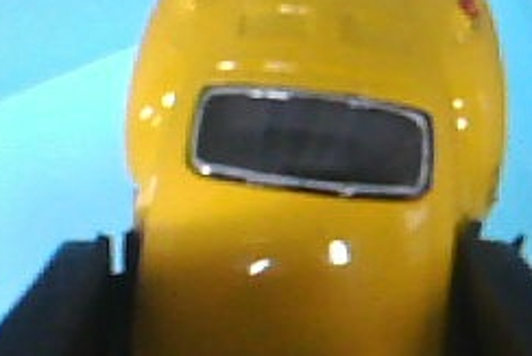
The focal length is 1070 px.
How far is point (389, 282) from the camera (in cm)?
11.0
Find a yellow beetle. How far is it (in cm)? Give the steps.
Pixel: (317, 108)
Edges: (137, 276), (446, 304)
Apparent size = √((446 - 137)² + (304 - 276)²) = 310 px
Real size ≈ 3.3 cm
Distance = focal length × real size / apparent size = 1070 × 3.3 / 310 = 11.4 cm
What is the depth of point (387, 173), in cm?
11.1
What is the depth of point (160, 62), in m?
0.121
